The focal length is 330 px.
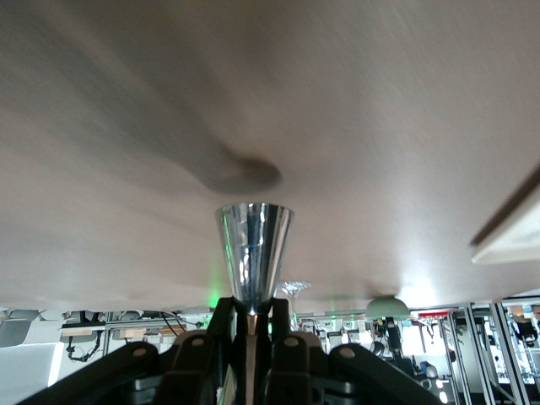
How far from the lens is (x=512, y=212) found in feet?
0.79

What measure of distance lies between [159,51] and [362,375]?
0.11 meters

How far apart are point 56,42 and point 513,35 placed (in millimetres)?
121

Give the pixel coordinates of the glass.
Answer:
[291,288]

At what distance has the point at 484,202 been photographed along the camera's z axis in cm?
21.5

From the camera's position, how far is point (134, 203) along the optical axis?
0.610 ft

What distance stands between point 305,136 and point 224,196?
0.227ft

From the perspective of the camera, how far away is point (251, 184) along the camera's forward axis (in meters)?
0.17

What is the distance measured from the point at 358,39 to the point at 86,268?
0.36 m

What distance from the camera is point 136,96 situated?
0.10 metres

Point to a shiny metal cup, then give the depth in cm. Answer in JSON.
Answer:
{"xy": [253, 245], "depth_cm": 14.0}

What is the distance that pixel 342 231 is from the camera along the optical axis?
10.30 inches

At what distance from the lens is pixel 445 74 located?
0.10m

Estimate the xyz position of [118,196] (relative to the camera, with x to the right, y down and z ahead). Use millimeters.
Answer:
(-83, -5, 175)

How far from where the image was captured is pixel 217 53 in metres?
0.09

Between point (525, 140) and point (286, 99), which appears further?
point (525, 140)

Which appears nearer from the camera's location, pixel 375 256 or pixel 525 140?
pixel 525 140

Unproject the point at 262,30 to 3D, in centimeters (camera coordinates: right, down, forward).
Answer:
(-0.3, -4.5, 8.3)

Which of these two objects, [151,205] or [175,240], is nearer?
[151,205]
